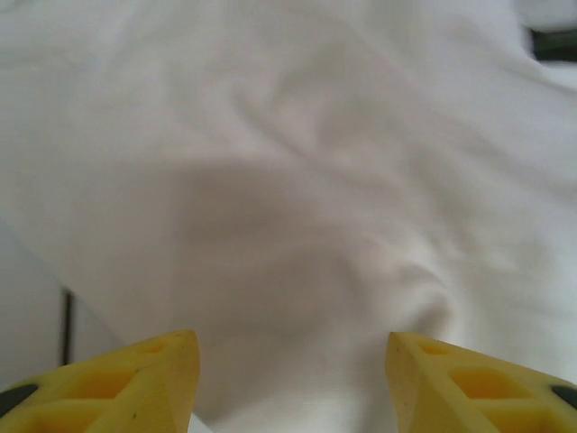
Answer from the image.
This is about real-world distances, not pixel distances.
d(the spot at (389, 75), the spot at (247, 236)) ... 8.4 cm.
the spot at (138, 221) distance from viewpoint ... 13.0 cm.
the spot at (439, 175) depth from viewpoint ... 13.9 cm.
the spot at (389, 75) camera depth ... 14.0 cm.
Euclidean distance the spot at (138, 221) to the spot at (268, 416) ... 8.5 cm.
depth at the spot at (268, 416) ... 12.8 cm.
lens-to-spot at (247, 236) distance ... 13.2 cm.
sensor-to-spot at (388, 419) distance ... 13.0 cm.
